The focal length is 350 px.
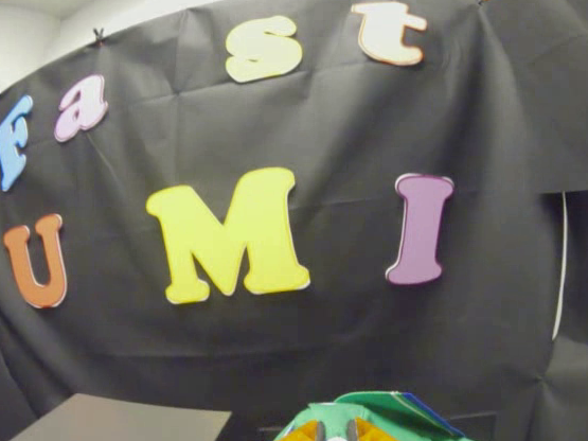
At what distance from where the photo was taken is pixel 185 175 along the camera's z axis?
0.81 metres

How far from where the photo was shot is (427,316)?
78.6 centimetres

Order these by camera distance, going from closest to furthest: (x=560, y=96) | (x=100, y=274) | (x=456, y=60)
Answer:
(x=560, y=96) < (x=456, y=60) < (x=100, y=274)

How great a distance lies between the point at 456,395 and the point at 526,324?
32.0 centimetres

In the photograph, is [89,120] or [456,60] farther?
[89,120]

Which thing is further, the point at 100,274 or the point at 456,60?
the point at 100,274

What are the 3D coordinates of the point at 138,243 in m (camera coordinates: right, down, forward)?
(-0.395, 0.046, 0.821)

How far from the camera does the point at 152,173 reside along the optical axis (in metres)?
0.82

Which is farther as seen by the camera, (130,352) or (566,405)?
(130,352)

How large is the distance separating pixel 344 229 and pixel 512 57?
0.68m

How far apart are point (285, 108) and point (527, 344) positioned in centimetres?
87.6

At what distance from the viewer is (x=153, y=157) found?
0.82m

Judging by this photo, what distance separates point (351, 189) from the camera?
77.7cm

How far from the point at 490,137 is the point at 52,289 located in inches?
50.93

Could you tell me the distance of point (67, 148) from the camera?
2.795 ft

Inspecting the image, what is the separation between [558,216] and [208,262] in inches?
33.02

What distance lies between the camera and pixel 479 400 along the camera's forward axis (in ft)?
2.37

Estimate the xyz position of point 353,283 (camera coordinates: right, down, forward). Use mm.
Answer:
(138, 167, 787)

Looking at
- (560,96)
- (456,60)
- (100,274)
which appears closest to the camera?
(560,96)

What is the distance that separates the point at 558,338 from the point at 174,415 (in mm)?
898

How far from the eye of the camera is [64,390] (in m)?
0.87

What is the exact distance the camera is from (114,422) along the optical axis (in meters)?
0.44

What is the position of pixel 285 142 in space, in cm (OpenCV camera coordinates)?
(-2.3, -20.8, 78.7)
